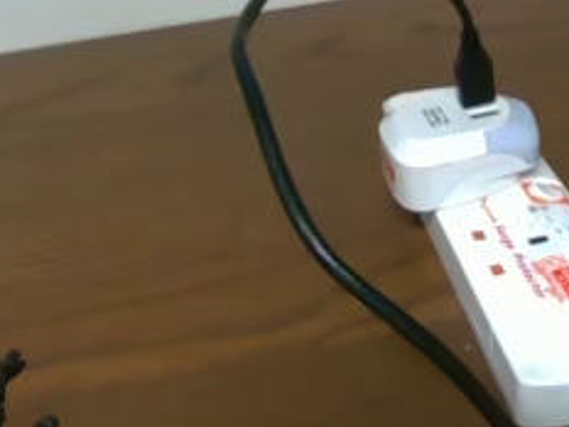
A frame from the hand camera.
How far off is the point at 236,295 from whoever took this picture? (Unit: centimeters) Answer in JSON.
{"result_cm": 36.1}
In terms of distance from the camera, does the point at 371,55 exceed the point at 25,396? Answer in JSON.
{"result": true}
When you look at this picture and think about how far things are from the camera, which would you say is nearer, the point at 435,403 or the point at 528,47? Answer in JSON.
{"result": "point at 435,403"}
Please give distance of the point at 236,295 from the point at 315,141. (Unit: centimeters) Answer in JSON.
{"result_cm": 12.4}
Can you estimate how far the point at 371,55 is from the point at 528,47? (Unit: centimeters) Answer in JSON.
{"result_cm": 10.5}
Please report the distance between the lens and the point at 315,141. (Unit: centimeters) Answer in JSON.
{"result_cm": 45.1}
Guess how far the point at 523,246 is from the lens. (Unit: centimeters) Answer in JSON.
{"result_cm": 31.5}
